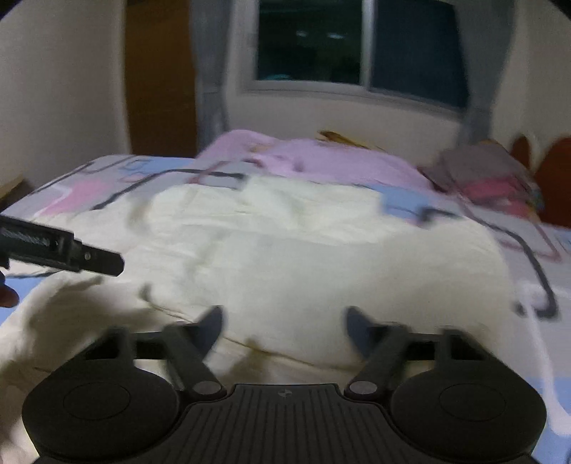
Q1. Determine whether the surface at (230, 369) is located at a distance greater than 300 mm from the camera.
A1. No.

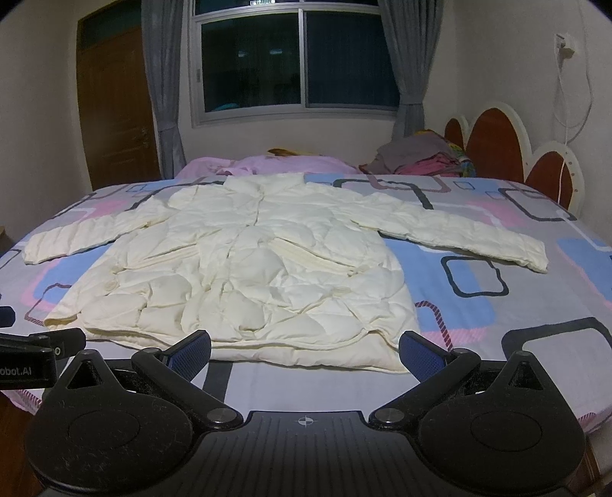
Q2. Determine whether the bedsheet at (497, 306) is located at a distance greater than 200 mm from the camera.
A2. Yes.

